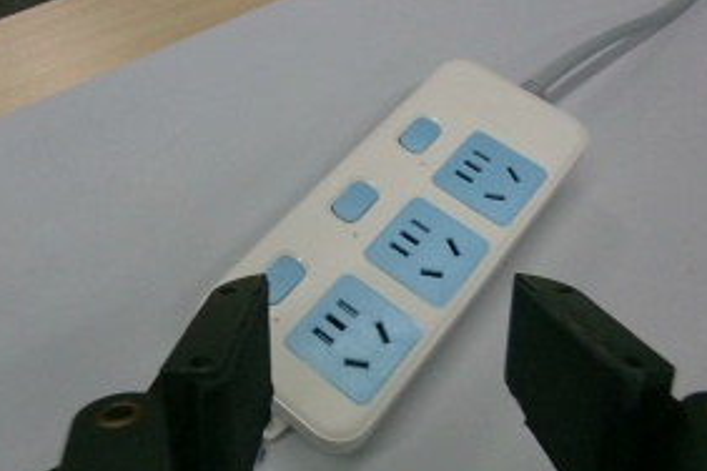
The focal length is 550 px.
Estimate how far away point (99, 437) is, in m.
0.065
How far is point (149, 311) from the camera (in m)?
0.214
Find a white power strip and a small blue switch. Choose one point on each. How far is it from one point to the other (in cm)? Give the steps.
White power strip: at (377, 259), depth ~ 19.3 cm
Small blue switch: at (422, 134), depth ~ 21.9 cm
Offset in the image plane ~ 5.5 cm
Depth offset = 21.9 - 19.3 = 2.6 cm
Total distance = sqrt(offset in the image plane**2 + depth offset**2) = sqrt(5.5**2 + 2.6**2) = 6.1 cm
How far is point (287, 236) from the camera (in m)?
0.196
